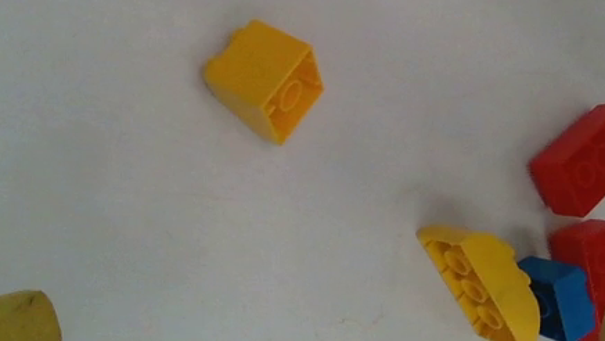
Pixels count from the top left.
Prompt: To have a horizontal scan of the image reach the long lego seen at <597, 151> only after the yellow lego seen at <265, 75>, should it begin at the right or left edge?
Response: left

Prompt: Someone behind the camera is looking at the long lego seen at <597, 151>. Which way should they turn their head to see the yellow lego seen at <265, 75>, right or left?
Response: left

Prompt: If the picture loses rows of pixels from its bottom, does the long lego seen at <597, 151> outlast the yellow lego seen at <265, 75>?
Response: no

